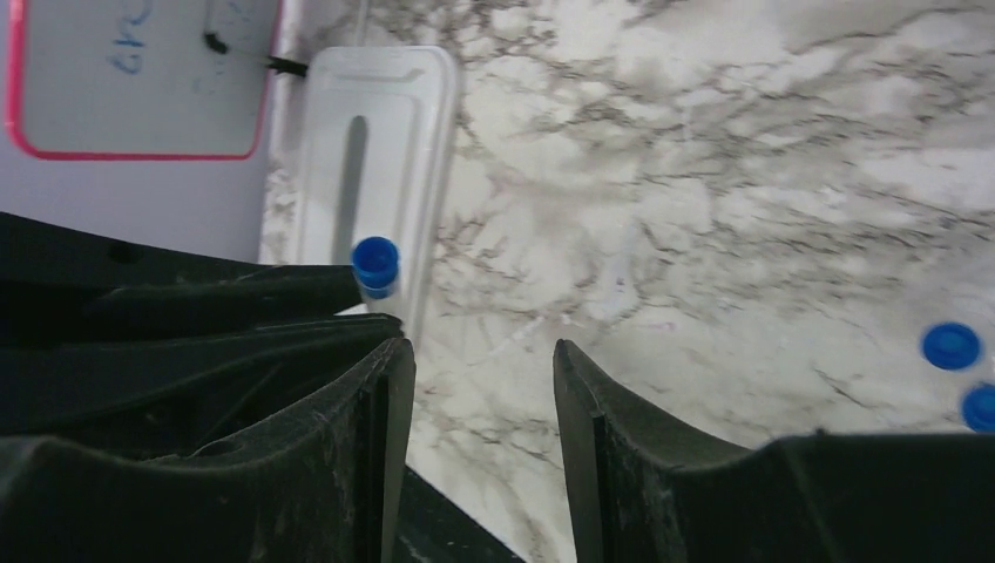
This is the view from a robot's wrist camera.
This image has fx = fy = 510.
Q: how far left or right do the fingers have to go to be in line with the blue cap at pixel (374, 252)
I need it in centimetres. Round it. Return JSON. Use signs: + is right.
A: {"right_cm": -3}
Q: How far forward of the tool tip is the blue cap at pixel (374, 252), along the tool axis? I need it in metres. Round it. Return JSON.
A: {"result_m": 0.02}
